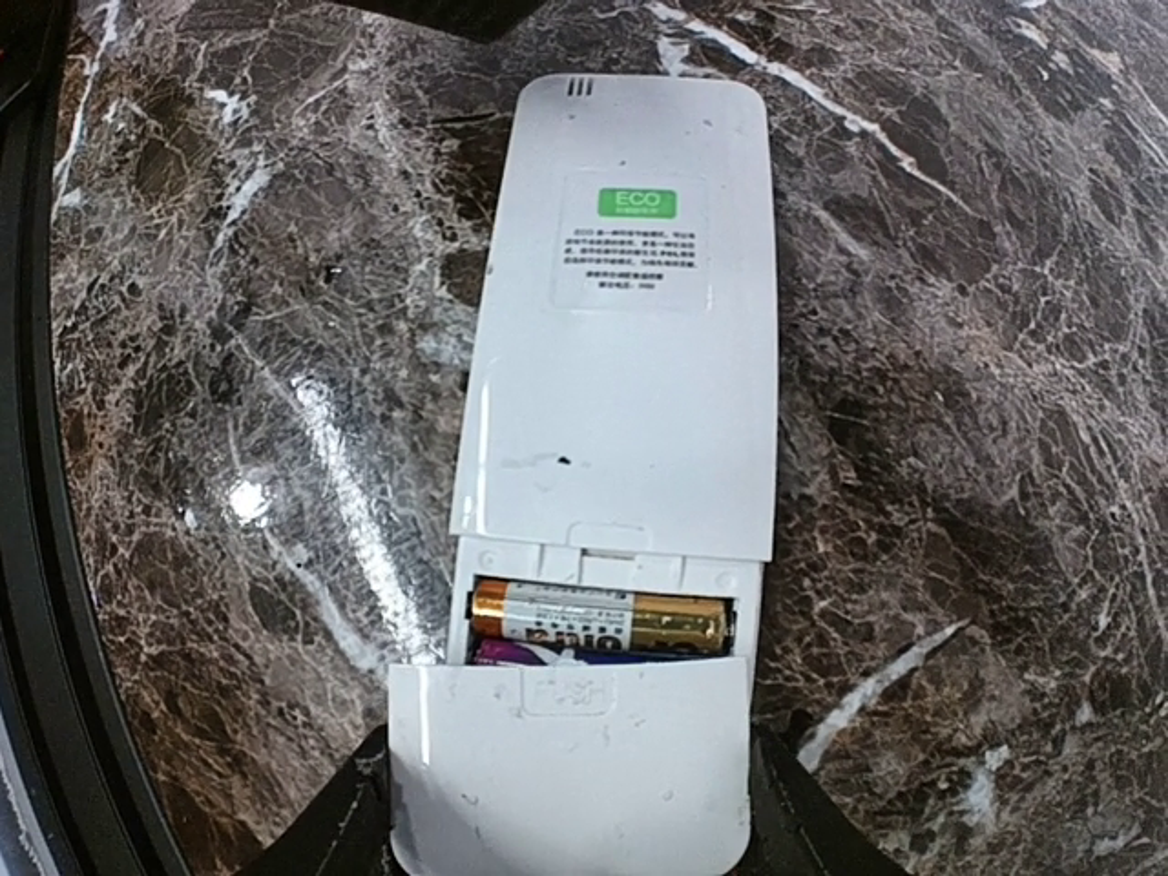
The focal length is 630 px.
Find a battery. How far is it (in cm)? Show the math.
Position in the image: (590, 619)
Opposite edges: (471, 608), (731, 631)
Apparent size = √((731 - 471)² + (631 - 608)²) = 261 px
True size ≈ 4.3 cm
Depth = focal length · true size / apparent size = 630 · 4.3 / 261 = 10.4 cm
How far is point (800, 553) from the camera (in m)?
0.111
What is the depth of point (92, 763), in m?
0.116
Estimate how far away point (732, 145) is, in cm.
11.4
